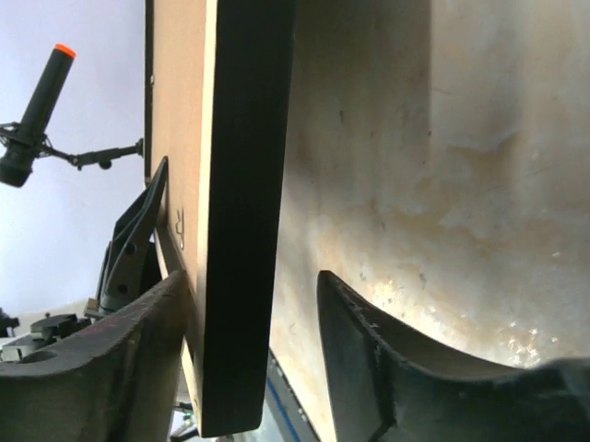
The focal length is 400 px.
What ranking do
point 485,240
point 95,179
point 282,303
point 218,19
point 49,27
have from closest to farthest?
point 218,19 < point 485,240 < point 282,303 < point 49,27 < point 95,179

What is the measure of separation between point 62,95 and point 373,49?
834mm

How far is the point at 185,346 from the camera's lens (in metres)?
0.134

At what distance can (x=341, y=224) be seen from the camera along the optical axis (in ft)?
0.728

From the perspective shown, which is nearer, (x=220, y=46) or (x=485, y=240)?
(x=220, y=46)

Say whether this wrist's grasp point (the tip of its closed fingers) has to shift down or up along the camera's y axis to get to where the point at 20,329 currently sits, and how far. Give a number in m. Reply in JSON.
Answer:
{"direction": "down", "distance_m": 0.125}

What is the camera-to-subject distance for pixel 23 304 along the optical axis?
0.908 meters

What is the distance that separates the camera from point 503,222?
0.121m

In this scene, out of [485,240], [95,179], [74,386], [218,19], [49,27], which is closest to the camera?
[74,386]

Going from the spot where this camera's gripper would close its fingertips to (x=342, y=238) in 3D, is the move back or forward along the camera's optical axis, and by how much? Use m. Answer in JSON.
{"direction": "forward", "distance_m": 0.076}

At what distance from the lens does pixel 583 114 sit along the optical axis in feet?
0.310

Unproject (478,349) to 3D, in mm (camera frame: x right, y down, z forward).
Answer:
(64, 45, 144)

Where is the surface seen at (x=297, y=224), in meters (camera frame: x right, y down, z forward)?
(0.001, 0.002, 0.288)

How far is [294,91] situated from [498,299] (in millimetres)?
161

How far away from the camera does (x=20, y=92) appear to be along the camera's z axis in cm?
75.4

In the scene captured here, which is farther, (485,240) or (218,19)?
(485,240)

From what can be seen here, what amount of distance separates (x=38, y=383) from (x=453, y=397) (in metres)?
0.050

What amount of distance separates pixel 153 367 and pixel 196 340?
2.0 centimetres

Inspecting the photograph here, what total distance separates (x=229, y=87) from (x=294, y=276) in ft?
0.809

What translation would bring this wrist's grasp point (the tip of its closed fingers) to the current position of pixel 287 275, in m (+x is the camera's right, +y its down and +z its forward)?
(0.008, 0.025, 0.194)

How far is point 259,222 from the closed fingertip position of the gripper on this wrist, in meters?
0.053

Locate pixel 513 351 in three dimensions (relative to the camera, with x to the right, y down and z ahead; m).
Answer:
(0.068, 0.041, 0.130)

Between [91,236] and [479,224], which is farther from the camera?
[91,236]

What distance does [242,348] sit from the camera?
107 mm

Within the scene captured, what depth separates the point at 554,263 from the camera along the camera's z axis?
0.361 ft

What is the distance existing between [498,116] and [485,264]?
1.85 inches

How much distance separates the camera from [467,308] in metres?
0.144
